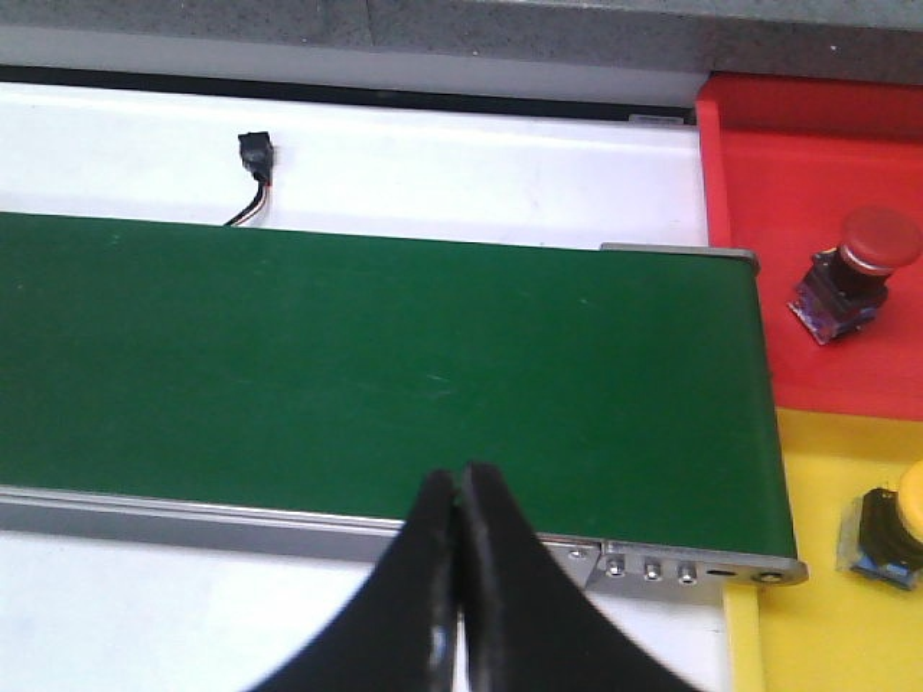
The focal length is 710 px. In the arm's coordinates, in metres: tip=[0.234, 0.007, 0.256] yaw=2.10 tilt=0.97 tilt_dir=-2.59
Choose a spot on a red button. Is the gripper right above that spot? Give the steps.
Red button: at (883, 241)
Where the gripper would land: below the image
Offset right in the image ≈ 0.198 m
Offset up in the image ≈ 0.191 m
Image right, in the arm's axes = (cos(yaw), sin(yaw)) = (cos(2.10), sin(2.10)) = (-0.505, 0.863)
Image up, in the arm's axes = (-sin(yaw), cos(yaw)) = (-0.863, -0.505)
Move = offset right * image right + offset up * image up = 0.198 * (-0.505, 0.863) + 0.191 * (-0.863, -0.505) = (-0.265, 0.074) m
Target = tip + move = (0.234, 0.007) + (-0.265, 0.074) = (-0.031, 0.081) m
Length of the move = sqrt((-0.265)^2 + 0.074^2) = 0.275 m
Lined up (within 0.02 m)? 0.275 >= 0.02, so no
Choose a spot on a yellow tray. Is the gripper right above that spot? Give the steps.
Yellow tray: at (841, 633)
Where the gripper would land: below the image
Offset right in the image ≈ 0.157 m
Offset up in the image ≈ 0.030 m
Image right, in the arm's axes = (cos(yaw), sin(yaw)) = (cos(2.10), sin(2.10)) = (-0.505, 0.863)
Image up, in the arm's axes = (-sin(yaw), cos(yaw)) = (-0.863, -0.505)
Move = offset right * image right + offset up * image up = 0.157 * (-0.505, 0.863) + 0.030 * (-0.863, -0.505) = (-0.105, 0.120) m
Target = tip + move = (0.234, 0.007) + (-0.105, 0.120) = (0.129, 0.127) m
Length of the move = sqrt((-0.105)^2 + 0.120^2) = 0.159 m
Lined up (within 0.02 m)? 0.159 >= 0.02, so no
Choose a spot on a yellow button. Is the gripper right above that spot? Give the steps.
Yellow button: at (912, 482)
Where the gripper would land: below the image
Offset right in the image ≈ 0.171 m
Offset up in the image ≈ 0.072 m
Image right, in the arm's axes = (cos(yaw), sin(yaw)) = (cos(2.10), sin(2.10)) = (-0.505, 0.863)
Image up, in the arm's axes = (-sin(yaw), cos(yaw)) = (-0.863, -0.505)
Move = offset right * image right + offset up * image up = 0.171 * (-0.505, 0.863) + 0.072 * (-0.863, -0.505) = (-0.148, 0.111) m
Target = tip + move = (0.234, 0.007) + (-0.148, 0.111) = (0.086, 0.118) m
Length of the move = sqrt((-0.148)^2 + 0.111^2) = 0.185 m
Lined up (within 0.02 m)? 0.185 >= 0.02, so no
